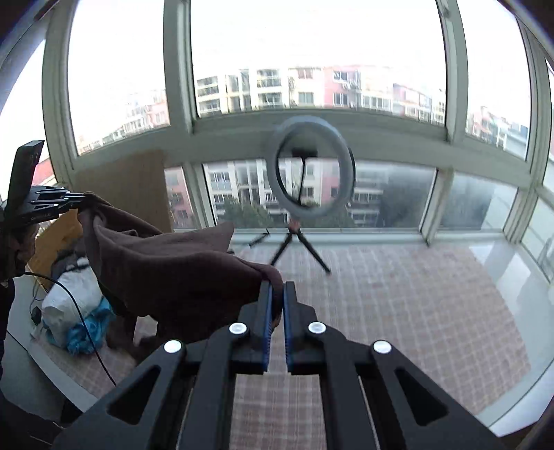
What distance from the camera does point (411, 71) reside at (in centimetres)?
48.3

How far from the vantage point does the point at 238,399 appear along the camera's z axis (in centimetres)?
36.5

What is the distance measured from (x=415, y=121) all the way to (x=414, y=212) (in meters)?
0.392

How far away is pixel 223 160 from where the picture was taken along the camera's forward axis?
2.137 ft

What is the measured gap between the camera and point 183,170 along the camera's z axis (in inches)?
26.69

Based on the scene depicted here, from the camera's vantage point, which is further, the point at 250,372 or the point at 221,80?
the point at 221,80

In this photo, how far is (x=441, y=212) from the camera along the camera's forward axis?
702 millimetres

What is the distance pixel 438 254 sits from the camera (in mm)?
712

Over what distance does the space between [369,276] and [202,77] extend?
865 millimetres

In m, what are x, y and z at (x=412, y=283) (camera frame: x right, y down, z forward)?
(0.467, 0.182, 0.613)

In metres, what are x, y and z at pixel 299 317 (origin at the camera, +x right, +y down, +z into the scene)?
(0.010, 0.040, 0.093)

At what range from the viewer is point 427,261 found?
688 millimetres

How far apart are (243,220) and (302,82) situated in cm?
56.6

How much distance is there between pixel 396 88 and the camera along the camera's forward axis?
0.534 metres

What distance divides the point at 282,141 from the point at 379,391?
57.2 cm

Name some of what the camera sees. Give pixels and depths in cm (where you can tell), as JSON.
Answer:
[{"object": "ring light", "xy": [313, 177]}, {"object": "table", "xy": [399, 304], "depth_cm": 55.3}]

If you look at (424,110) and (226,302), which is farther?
(424,110)

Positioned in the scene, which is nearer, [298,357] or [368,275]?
[298,357]
